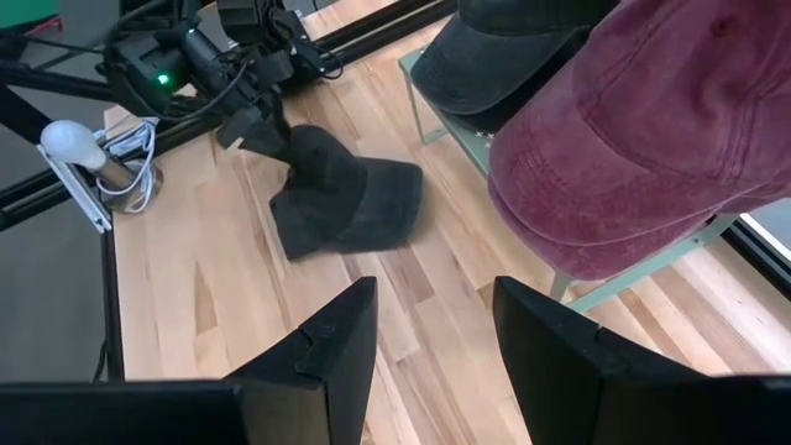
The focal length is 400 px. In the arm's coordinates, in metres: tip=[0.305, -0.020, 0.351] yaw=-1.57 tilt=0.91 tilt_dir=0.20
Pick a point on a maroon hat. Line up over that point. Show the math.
Maroon hat: at (644, 147)
Going straight down, the gripper lands at: (498, 411)
Offset right in the image ≈ 0.108 m
Offset up in the image ≈ 0.117 m
Image right, in the arm's axes = (cos(yaw), sin(yaw)) = (cos(-1.57), sin(-1.57)) = (0.001, -1.000)
Image up, in the arm's axes = (-sin(yaw), cos(yaw)) = (1.000, 0.001)
Move = offset right × image right + offset up × image up = 0.108 × (0.001, -1.000) + 0.117 × (1.000, 0.001) = (0.117, -0.108) m
New position = tip + move = (0.305, -0.020) + (0.117, -0.108) = (0.422, -0.128) m
Length of the move = √(0.117² + (-0.108)²) = 0.159 m
Lined up to begin with (within 0.02 m)? 0.159 ≥ 0.02, so no
